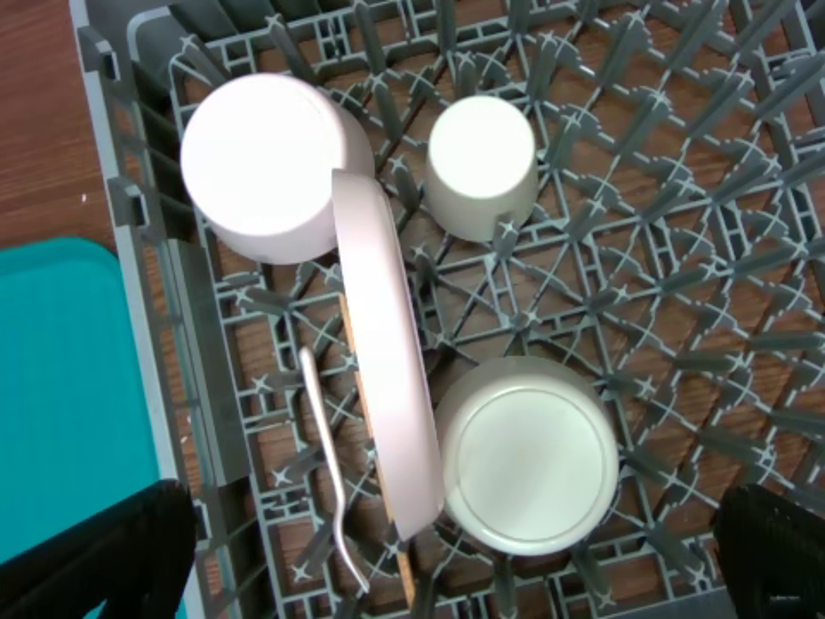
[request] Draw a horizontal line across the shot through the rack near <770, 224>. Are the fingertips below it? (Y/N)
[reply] Y.
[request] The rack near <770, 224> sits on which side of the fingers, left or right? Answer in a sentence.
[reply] With respect to the fingers, the rack near <770, 224> is located on the right.
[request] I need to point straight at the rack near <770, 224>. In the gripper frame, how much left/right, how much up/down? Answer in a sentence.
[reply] Move the gripper 210 mm to the right and 33 mm down.
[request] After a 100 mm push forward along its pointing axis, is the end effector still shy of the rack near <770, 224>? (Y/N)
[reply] Y.
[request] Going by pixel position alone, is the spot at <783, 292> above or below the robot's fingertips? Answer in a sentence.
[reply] In the shot, the spot at <783, 292> is above the robot's fingertips.
